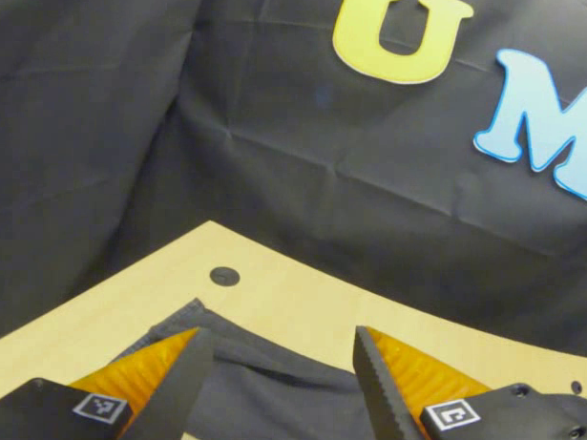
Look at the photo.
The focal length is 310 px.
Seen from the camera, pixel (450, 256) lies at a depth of 734 millimeters.
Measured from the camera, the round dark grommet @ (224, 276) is 606 millimeters away.
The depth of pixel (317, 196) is 852 millimeters.
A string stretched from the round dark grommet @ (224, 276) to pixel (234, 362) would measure 227 millimeters.
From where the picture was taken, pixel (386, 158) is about 736 millimeters away.
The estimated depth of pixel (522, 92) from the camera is 513 millimeters.
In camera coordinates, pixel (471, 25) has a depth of 508 millimeters.
